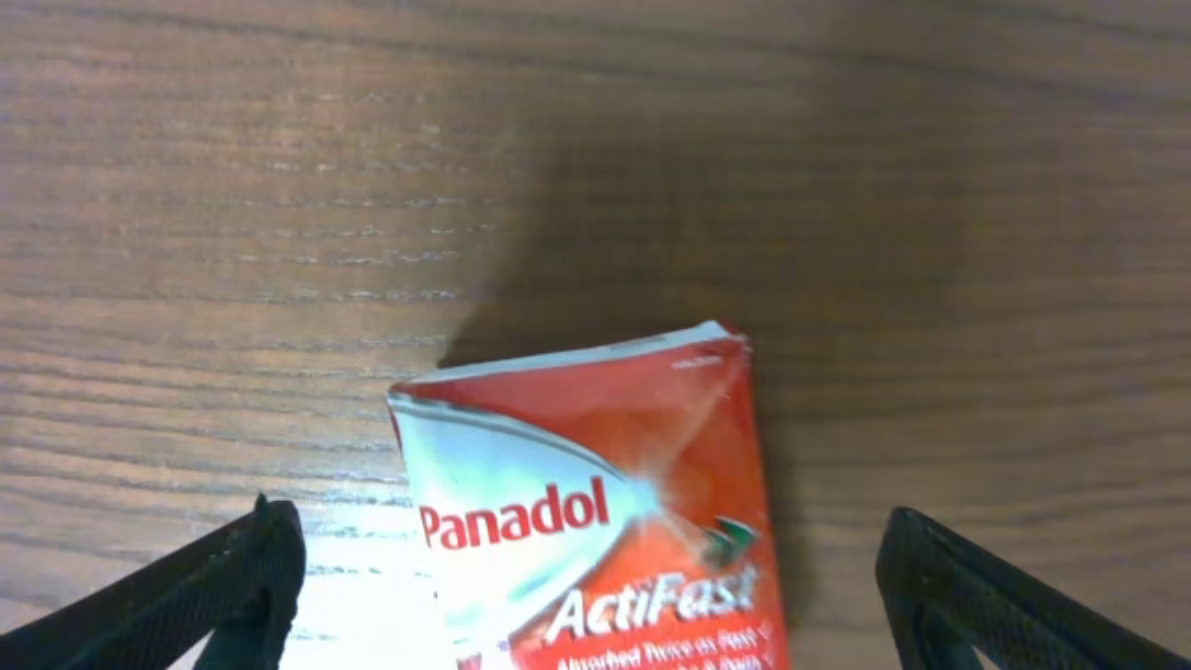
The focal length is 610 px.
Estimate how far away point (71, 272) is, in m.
0.148
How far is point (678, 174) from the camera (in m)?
0.145
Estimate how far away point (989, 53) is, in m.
0.143
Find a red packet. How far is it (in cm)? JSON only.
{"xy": [581, 455], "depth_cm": 11.1}
